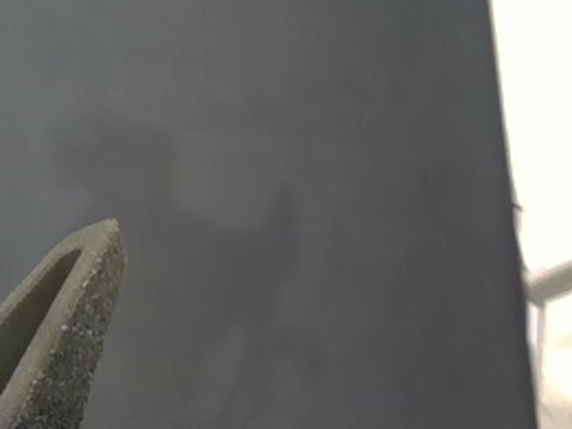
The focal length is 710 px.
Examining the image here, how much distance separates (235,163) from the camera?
43.3 centimetres

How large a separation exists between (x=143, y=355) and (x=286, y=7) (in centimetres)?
24.7

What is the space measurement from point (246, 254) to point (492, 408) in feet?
0.591

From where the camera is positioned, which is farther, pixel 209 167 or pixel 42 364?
pixel 209 167

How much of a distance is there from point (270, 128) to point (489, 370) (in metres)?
0.205

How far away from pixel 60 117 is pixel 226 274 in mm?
128

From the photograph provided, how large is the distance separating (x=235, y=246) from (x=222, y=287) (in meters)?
0.027

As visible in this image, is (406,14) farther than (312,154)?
Yes

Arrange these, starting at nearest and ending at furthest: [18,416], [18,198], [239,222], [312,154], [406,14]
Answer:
[18,416] < [18,198] < [239,222] < [312,154] < [406,14]

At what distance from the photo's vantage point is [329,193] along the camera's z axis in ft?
1.459

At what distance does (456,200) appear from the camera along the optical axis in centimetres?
47.2

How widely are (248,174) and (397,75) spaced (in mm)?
134

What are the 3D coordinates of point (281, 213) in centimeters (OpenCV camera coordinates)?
(-0.2, 0.0, 43.1)

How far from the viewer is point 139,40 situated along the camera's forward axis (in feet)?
1.452

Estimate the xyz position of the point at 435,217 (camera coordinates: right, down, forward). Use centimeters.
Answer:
(9.8, 0.2, 46.2)

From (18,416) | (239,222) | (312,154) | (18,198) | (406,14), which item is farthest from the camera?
(406,14)

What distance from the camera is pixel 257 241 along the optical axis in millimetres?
420

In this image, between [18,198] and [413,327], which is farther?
[413,327]

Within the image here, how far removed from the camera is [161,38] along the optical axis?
447 millimetres

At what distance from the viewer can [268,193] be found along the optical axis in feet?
1.419

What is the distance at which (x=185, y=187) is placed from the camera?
1.375ft

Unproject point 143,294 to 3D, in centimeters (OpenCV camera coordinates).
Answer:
(-7.7, 4.4, 39.1)

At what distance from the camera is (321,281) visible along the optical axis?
424mm
